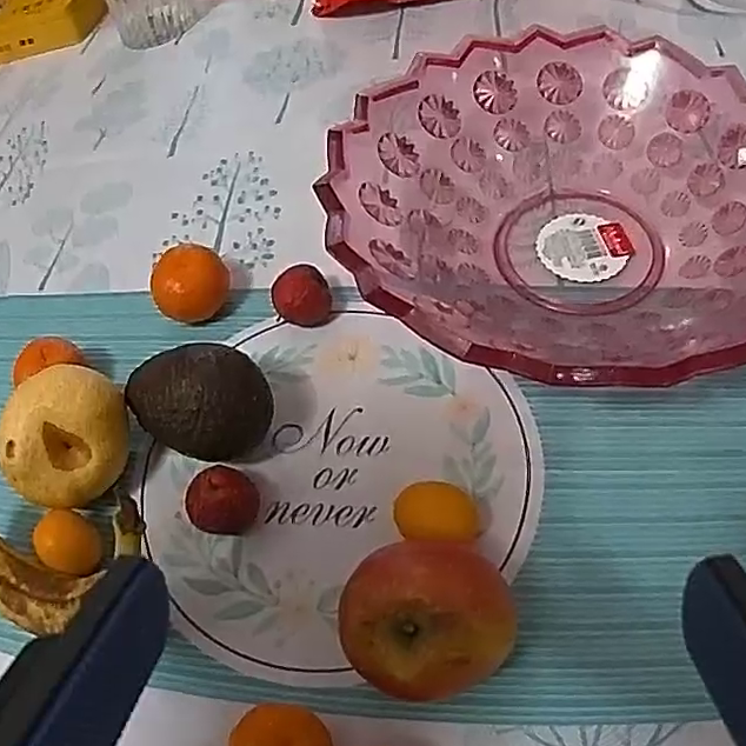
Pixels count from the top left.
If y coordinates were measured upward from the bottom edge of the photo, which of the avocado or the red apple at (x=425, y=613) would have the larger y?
The avocado.
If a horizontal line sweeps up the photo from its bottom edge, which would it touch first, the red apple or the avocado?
The red apple.
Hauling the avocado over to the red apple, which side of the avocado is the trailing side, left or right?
Left.
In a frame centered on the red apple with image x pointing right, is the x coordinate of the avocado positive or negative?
Negative.
